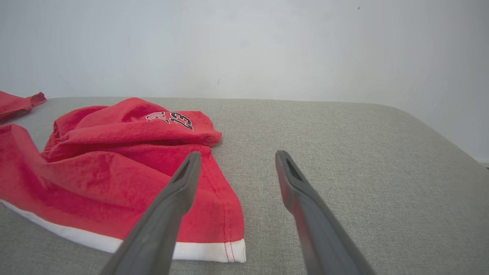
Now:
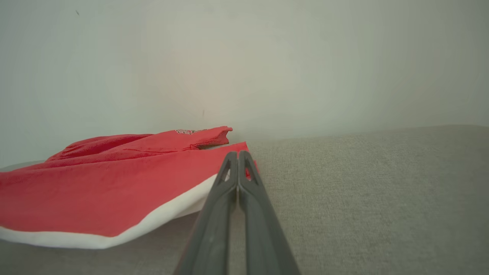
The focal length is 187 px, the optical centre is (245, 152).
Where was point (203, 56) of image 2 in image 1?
[226, 35]
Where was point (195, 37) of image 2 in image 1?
[223, 21]
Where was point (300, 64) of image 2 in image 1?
[288, 53]
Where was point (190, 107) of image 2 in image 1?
[208, 69]
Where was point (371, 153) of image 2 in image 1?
[318, 104]
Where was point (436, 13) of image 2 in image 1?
[370, 37]
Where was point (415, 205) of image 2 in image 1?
[330, 117]
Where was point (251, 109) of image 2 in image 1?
[252, 78]
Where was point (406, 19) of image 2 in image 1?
[352, 38]
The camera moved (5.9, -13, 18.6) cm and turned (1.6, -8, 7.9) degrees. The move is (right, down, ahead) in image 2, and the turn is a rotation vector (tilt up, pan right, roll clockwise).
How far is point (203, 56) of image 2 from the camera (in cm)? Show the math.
Same point in image 1: (226, 35)
Lens distortion: small
Without the rotation = (226, 35) rotated by (-1.6, 8, -7.9) degrees = (237, 45)
Disparity in x = 237 - 203 = 34 px
Pixels from centre = 237 - 245 = -8 px
Depth = (focal length * move right - pixels from centre * move ahead) / disparity = (187 * 5.9 - (-8) * 18.6) / 34 = (1103.3 - (-148.8)) / 34 = 1252.1 / 34 = 36.8 cm
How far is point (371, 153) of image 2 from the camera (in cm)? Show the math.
Same point in image 1: (318, 104)
Lens distortion: small
Without the rotation = (318, 104) rotated by (-1.6, 8, -7.9) degrees = (342, 95)
Disparity in y = 95 - 153 = -58 px
Pixels from centre = 95 - 152 = -57 px
Depth = (focal length * move down - pixels from centre * move ahead) / disparity = (187 * (-13) - (-57) * 18.6) / (-58) = (-2431 - (-1060.2)) / (-58) = -1370.8 / (-58) = 23.6 cm
